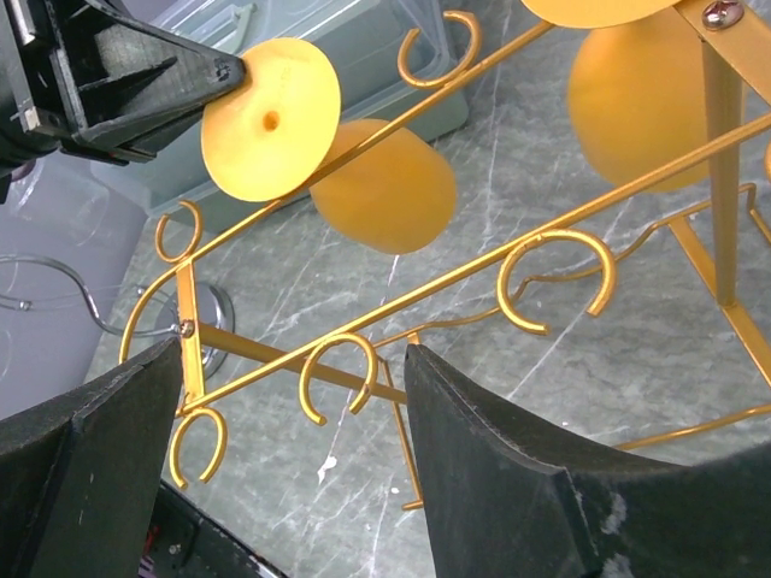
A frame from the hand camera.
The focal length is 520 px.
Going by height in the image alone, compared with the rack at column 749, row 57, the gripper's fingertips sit lower.
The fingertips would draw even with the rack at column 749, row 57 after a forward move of 2.4in.
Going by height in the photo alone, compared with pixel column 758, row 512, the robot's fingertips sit higher.
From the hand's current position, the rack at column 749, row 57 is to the right.
